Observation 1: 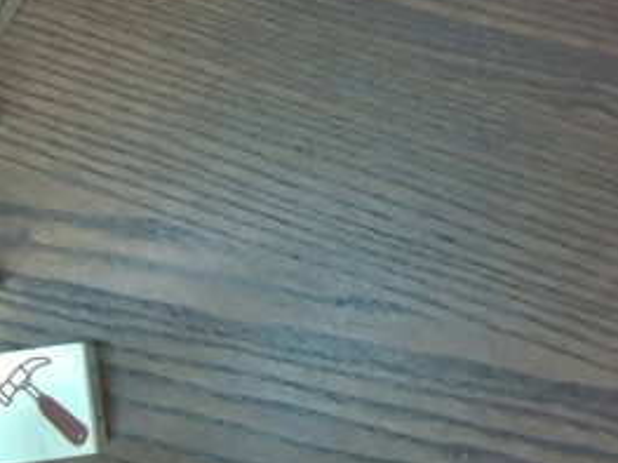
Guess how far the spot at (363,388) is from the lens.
24.0 centimetres.
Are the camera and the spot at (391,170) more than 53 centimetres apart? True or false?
False.
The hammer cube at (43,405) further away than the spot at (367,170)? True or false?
False.
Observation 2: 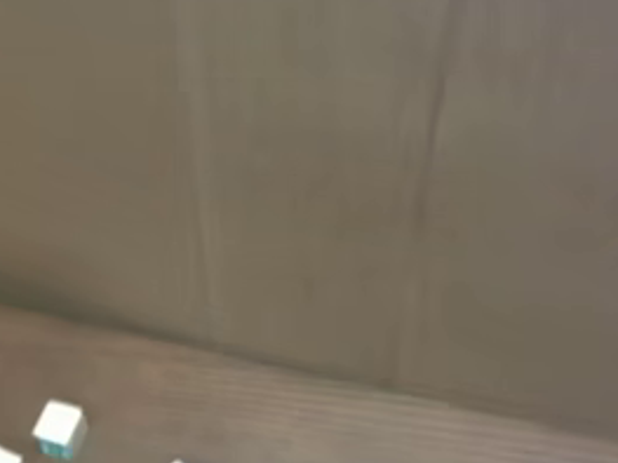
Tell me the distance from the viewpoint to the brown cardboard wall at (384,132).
45.6 centimetres.
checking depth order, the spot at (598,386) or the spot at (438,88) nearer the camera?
The spot at (438,88).
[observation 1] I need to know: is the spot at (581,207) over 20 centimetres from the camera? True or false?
True.
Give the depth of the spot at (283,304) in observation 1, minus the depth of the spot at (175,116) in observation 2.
-24.0 centimetres.
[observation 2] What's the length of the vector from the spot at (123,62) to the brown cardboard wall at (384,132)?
16.1 centimetres.
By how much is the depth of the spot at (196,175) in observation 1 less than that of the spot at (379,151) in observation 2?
22.0 centimetres.
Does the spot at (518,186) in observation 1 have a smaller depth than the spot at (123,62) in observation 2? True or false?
True.
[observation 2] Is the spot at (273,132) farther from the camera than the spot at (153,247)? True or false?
False.
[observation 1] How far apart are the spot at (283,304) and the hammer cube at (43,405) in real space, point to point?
8.2 centimetres.
